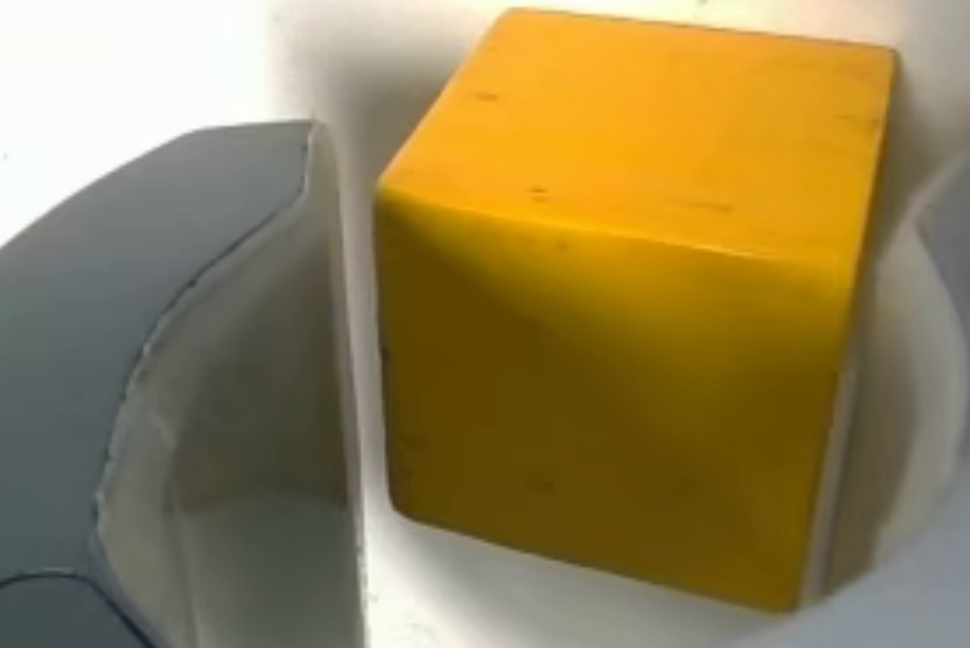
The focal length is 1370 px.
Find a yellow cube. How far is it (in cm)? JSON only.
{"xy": [621, 215], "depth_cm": 11.2}
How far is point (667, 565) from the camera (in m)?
0.12
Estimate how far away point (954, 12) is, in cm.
13.0
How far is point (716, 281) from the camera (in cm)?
10.8
